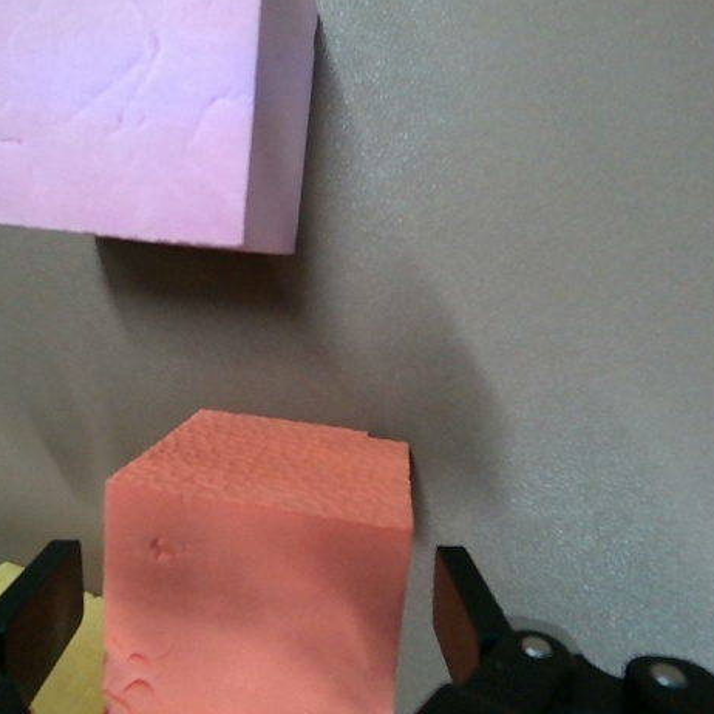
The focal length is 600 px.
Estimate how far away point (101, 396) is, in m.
0.18
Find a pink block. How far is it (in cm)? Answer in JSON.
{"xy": [125, 104], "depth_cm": 10.5}
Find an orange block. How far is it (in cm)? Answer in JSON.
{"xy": [255, 560], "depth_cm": 11.2}
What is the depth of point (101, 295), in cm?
17.4
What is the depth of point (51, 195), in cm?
10.9
